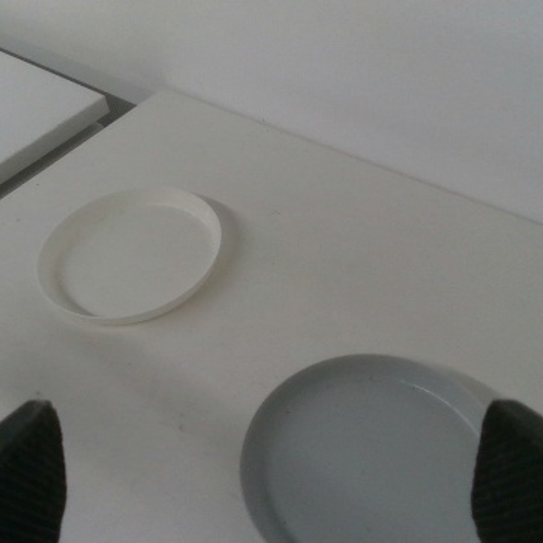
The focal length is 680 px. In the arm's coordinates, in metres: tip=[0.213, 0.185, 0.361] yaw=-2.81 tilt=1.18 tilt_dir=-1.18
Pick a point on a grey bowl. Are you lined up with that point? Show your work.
Grey bowl: at (385, 453)
Spot straight below the gripper: below the picture
Error right in the picture ≈ 0.057 m
Error up in the picture ≈ 0.211 m
Picture right, in the arm's axes = (cos(yaw), sin(yaw)) = (cos(-2.81), sin(-2.81)) = (-0.946, -0.326)
Picture up, in the arm's axes = (-sin(yaw), cos(yaw)) = (0.326, -0.946)
Move = error right × picture right + error up × picture up = 0.057 × (-0.946, -0.326) + 0.211 × (0.326, -0.946) = (0.015, -0.218) m
Target = tip + move = (0.213, 0.185) + (0.015, -0.218) = (0.228, -0.033) m
Length of the move = √(0.015² + (-0.218)²) = 0.219 m
Lined up (within 0.02 m)? 0.219 ≥ 0.02, so no
